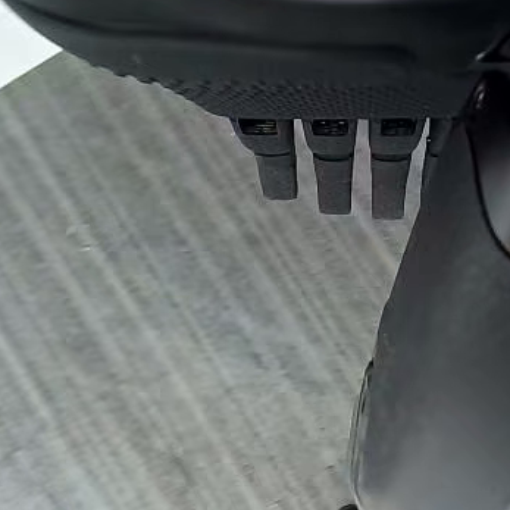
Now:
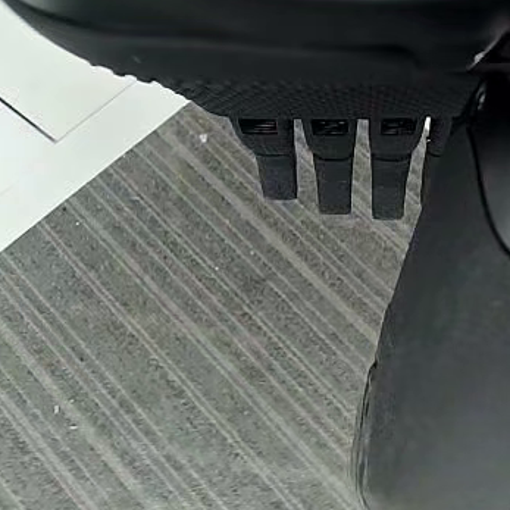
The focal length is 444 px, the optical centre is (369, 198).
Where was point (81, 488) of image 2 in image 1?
[87, 301]
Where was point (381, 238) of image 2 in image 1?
hidden
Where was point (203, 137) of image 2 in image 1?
out of view
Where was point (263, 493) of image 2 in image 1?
[245, 343]
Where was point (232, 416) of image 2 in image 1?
[228, 273]
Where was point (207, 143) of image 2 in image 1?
hidden
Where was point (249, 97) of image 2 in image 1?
on the gripper
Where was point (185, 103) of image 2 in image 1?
out of view
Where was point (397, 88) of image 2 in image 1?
on the gripper
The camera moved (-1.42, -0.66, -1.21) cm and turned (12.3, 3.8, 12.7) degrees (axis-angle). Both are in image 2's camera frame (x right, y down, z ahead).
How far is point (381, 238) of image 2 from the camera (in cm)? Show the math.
In image 1: hidden, so can't triangulate
Depth by eye ≈ 57.7 cm
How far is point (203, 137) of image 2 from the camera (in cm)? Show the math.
In image 1: out of view, so can't triangulate
Depth by eye ≈ 59.9 cm
